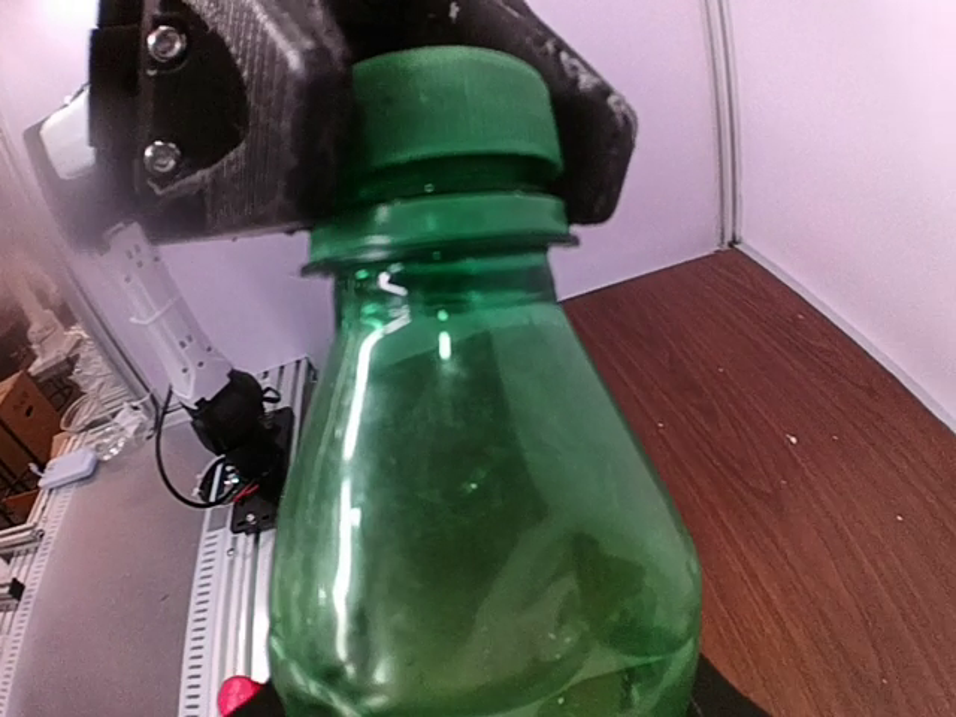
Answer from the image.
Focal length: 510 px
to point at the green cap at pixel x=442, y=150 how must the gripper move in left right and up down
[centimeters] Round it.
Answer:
1 cm to the left and 9 cm up to line up with the green cap at pixel x=442, y=150.
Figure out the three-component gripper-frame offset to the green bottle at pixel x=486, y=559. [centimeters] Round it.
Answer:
Approximately 0 cm to the left, 5 cm up and 3 cm back.
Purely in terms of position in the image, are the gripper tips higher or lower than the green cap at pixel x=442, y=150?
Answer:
In the image, the gripper tips appear lower than the green cap at pixel x=442, y=150.
